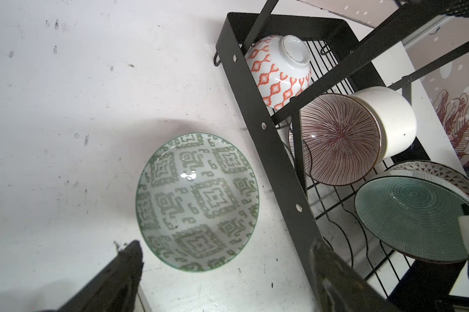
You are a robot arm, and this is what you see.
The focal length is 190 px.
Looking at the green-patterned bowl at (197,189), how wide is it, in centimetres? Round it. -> 12 cm
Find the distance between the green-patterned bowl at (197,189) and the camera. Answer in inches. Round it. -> 9 in
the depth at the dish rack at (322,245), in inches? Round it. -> 3 in
